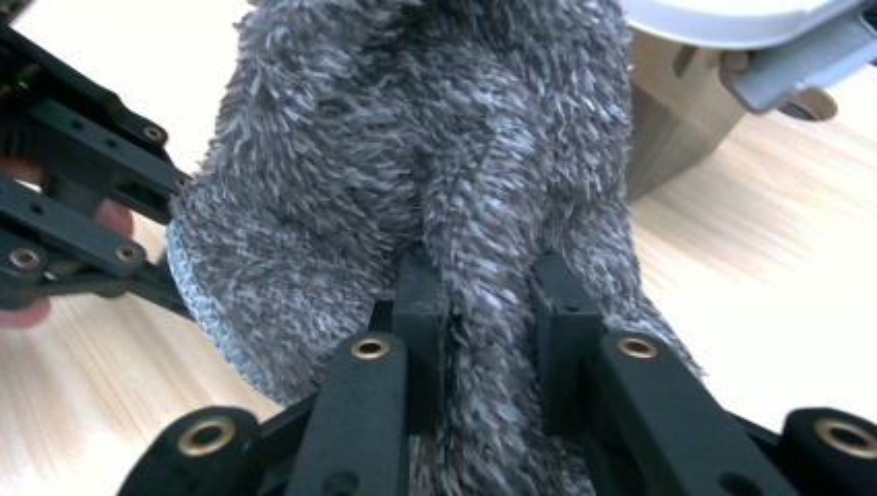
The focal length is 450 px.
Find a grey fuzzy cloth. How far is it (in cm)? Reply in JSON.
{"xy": [414, 133], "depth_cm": 9.3}
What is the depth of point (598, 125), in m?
0.093
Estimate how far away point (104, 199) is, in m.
0.162
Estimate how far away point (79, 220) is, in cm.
12.7
